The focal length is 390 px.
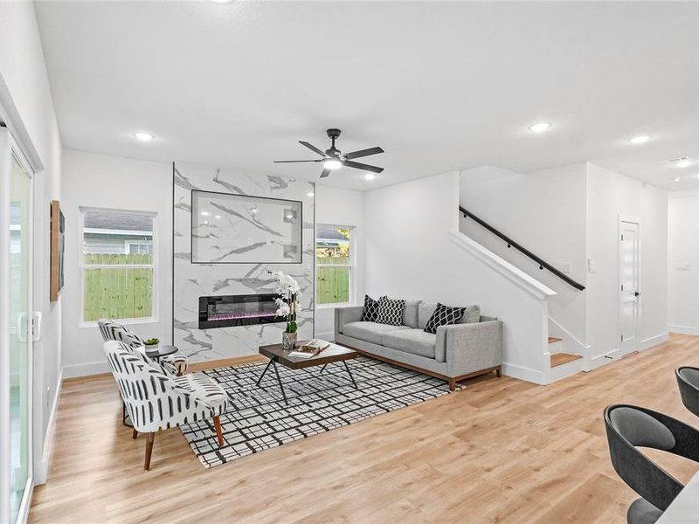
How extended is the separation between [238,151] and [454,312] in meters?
3.38

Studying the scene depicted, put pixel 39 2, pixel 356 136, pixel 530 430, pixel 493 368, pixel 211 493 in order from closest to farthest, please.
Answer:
pixel 39 2, pixel 211 493, pixel 530 430, pixel 356 136, pixel 493 368

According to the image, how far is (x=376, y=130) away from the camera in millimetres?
3961

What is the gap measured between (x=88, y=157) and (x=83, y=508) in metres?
4.06

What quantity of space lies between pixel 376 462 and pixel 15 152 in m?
2.87

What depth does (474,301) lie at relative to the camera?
17.7 ft

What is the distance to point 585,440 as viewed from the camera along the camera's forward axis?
10.6ft

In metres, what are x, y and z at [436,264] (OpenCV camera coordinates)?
(1.31, 0.03, 5.97)

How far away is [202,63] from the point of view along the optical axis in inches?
102

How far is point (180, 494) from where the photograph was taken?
2.38m

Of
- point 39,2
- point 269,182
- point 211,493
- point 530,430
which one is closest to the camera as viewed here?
point 39,2

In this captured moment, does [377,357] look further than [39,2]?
Yes

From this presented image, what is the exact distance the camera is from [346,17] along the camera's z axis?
2.13 metres

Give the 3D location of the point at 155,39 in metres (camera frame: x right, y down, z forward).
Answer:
(-1.16, -1.34, 2.32)

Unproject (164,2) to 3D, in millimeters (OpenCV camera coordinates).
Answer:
(-952, -1337, 1989)

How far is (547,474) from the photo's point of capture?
2.69m

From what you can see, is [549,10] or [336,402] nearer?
[549,10]

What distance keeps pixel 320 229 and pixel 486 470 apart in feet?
16.0

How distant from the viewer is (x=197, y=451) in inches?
114

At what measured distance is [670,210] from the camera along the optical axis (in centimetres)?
799

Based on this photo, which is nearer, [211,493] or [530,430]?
[211,493]

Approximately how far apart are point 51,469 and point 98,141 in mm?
3330

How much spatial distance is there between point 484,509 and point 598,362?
402 cm
